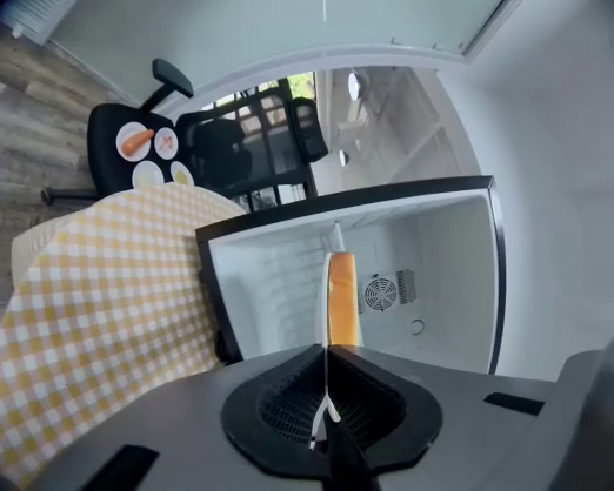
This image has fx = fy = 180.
1. Does the surface at (179,349) fall at a range of less than 0.078 metres from the camera?
No
2. Who's farther from the camera here, the surface at (254,130) or the surface at (242,224)?
The surface at (254,130)
3. Determine whether the surface at (314,402) is positioned farther from the camera than the surface at (232,138).
No
4. What's the distance from my viewpoint to the surface at (200,343)?
0.221 metres
5. I want to know how far the surface at (473,284) is from the camera.
0.232 metres
